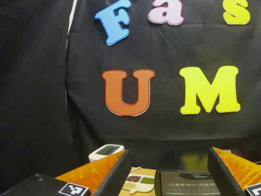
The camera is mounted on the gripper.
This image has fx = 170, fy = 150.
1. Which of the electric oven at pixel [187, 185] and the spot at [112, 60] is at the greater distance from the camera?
spot at [112, 60]
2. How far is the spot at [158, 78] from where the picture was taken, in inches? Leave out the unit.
34
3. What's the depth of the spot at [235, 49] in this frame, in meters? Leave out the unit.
0.71
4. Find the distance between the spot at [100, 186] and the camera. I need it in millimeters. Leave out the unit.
88
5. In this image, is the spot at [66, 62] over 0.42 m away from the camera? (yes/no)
Yes
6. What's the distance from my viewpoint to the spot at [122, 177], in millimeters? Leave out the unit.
122
